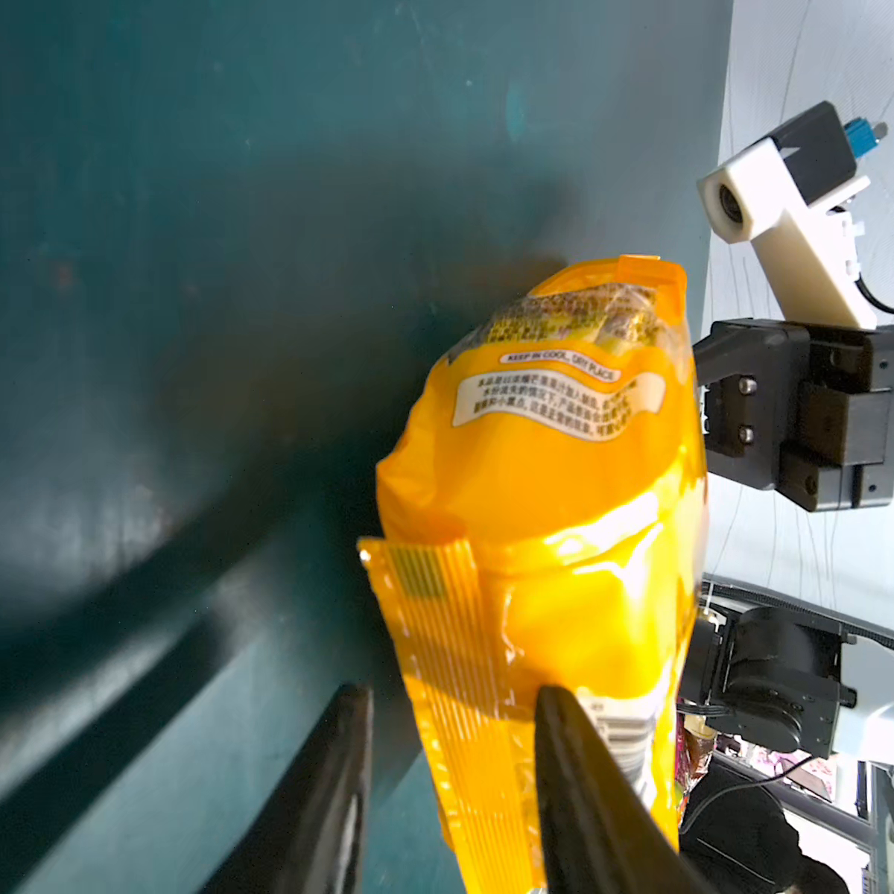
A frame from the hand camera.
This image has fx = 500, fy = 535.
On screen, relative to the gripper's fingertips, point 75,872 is lower.
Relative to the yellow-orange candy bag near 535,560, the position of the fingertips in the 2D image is lower.
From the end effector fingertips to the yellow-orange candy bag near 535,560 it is 3.7 centimeters.
